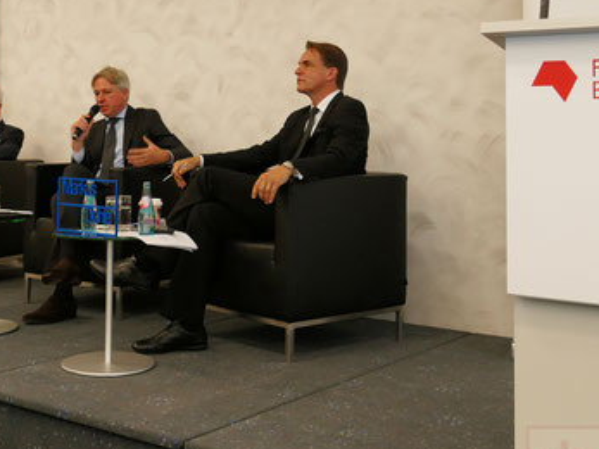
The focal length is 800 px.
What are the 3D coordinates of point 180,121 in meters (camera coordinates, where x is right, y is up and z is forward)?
(-0.69, 0.60, 4.65)

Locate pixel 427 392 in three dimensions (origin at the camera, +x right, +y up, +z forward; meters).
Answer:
(0.42, -0.56, 2.65)

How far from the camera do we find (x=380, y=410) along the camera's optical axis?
2.44 m

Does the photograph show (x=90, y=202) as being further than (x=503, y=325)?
No

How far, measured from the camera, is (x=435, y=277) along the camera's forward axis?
12.4 feet

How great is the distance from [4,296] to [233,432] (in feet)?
8.54

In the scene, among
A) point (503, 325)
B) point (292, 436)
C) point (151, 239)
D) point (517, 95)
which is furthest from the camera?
point (503, 325)

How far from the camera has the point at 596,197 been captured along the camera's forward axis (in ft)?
5.10

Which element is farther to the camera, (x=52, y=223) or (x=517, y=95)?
(x=52, y=223)

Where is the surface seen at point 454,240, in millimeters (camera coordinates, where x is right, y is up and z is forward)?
(723, -76, 3721)

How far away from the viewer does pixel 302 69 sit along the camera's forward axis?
11.4 ft

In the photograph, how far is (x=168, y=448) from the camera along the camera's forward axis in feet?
6.98

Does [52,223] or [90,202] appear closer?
[90,202]

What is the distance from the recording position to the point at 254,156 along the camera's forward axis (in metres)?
3.73

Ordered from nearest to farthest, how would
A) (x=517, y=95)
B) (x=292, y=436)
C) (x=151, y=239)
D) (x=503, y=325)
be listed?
(x=517, y=95) → (x=292, y=436) → (x=151, y=239) → (x=503, y=325)

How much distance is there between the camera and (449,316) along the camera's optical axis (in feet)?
12.3

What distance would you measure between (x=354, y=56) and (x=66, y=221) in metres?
1.71

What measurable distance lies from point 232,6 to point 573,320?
3.27 meters

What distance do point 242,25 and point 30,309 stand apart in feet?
6.12

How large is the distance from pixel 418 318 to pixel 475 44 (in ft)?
4.28

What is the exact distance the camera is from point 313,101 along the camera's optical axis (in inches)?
140

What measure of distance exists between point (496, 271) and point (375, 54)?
1.20 meters

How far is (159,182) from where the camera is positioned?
3958 millimetres
